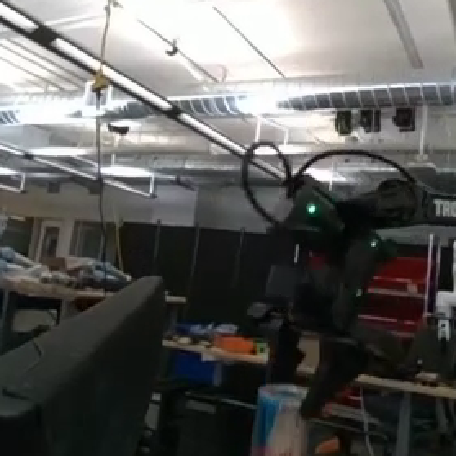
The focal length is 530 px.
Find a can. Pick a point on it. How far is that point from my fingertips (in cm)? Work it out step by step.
Where the fingertips would meet: pixel (331, 308), depth ≈ 11.0 cm
Can: pixel (281, 433), depth ≈ 50.2 cm
Ahead = object depth - fingertip depth = 50.2 - 11.0 = 39.2 cm
Right of the fingertips ≈ -1.1 cm
Down from the fingertips ≈ 18.8 cm
Total distance = sqrt(ahead^2 + right^2 + down^2) = sqrt(39.2^2 + (-1.1)^2 + 18.8^2) = 43.5 cm
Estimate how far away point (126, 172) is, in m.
5.32
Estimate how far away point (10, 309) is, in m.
3.55
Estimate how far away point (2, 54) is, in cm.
432.6
